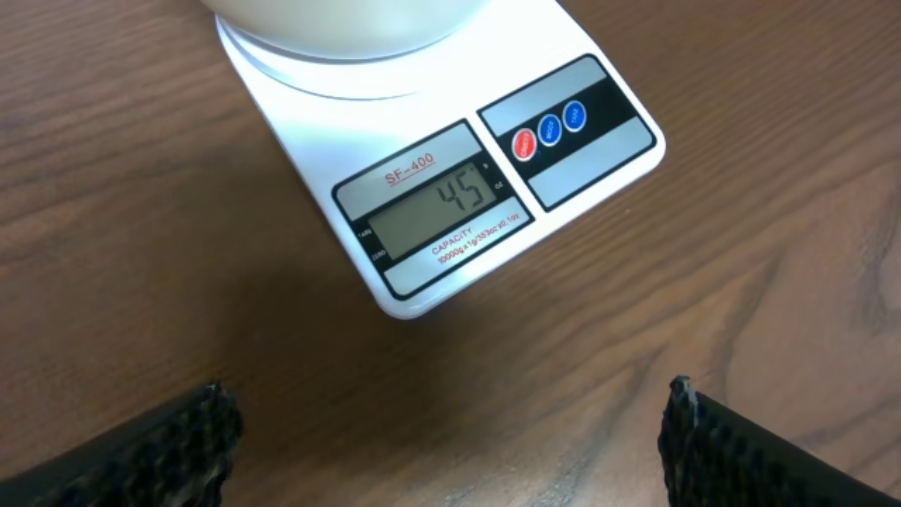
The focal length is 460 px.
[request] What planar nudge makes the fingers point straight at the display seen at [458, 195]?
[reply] Right 2 mm; up 10 mm
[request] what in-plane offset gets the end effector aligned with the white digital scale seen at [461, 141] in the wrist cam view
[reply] Right 4 mm; up 29 mm
